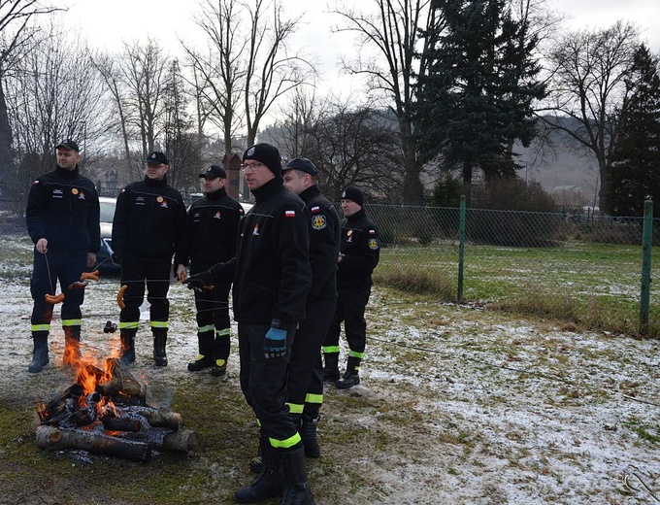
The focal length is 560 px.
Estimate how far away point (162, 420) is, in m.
3.801
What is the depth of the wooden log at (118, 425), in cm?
375.5
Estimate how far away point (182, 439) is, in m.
3.715
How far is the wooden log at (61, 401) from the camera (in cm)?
392.6
